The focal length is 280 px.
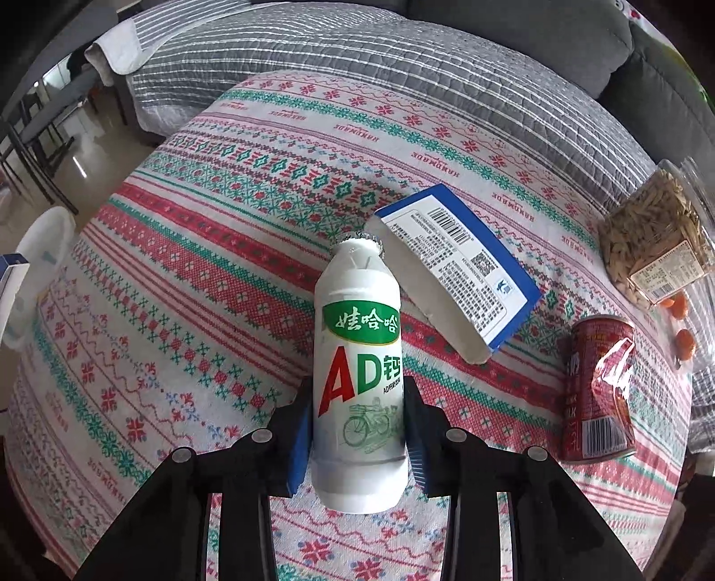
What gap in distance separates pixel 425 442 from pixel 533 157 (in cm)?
29.8

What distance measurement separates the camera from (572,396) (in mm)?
114

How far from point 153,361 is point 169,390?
0.020 metres

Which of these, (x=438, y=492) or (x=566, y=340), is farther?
(x=566, y=340)

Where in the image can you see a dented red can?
(599, 389)

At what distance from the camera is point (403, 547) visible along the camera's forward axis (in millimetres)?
99

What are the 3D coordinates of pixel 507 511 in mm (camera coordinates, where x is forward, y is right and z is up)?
(104, 80, -107)

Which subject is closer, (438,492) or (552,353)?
(438,492)

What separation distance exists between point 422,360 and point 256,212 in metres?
0.132

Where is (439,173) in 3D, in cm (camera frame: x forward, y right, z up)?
(18.3, 6.1, 10.6)

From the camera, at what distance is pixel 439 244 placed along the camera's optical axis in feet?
0.418

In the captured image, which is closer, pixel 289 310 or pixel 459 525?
pixel 459 525

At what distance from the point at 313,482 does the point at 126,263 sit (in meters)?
0.176

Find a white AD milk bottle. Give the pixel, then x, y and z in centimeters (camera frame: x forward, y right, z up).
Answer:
(357, 357), at (9.4, -0.1, -1.5)

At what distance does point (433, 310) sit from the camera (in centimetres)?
13.4

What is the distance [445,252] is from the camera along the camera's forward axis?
0.125 meters

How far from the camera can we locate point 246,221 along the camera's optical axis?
0.153 meters

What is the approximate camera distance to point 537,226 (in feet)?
0.586

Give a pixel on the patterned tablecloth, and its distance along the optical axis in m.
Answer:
(178, 313), 0.129 m

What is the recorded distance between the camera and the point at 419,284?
0.132 meters
